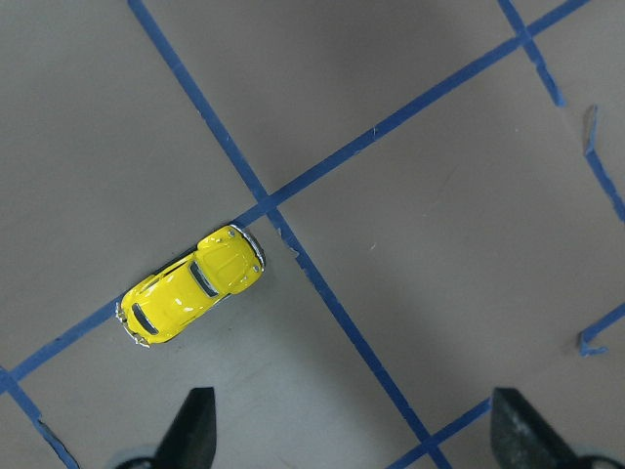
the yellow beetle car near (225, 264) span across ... 4 centimetres
